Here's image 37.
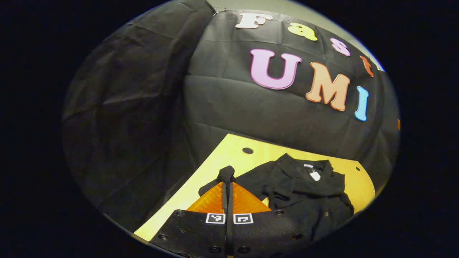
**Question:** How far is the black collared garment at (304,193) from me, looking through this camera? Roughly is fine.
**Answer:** Approx. 23 centimetres

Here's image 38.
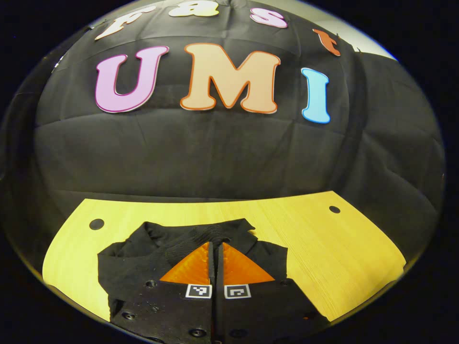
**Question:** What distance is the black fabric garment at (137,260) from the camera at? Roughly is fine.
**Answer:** Approx. 22 centimetres

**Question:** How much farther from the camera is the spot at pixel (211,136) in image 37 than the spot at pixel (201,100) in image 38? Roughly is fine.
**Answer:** 38 centimetres

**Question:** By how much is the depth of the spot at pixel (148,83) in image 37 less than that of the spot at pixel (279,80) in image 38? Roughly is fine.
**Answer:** 6 centimetres

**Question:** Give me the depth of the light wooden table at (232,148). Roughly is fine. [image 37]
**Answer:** Approx. 49 centimetres

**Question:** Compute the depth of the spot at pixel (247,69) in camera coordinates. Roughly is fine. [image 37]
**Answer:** Approx. 58 centimetres

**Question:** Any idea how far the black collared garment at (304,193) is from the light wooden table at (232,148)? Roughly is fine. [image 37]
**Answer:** Approx. 35 centimetres

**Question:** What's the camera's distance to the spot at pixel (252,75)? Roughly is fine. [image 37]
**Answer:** Approx. 59 centimetres

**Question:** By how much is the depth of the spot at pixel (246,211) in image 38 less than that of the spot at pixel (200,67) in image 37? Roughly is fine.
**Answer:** 16 centimetres

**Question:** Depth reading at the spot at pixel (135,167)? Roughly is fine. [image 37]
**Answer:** Approx. 36 centimetres

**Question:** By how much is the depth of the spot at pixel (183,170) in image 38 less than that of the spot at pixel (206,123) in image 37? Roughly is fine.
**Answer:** 25 centimetres

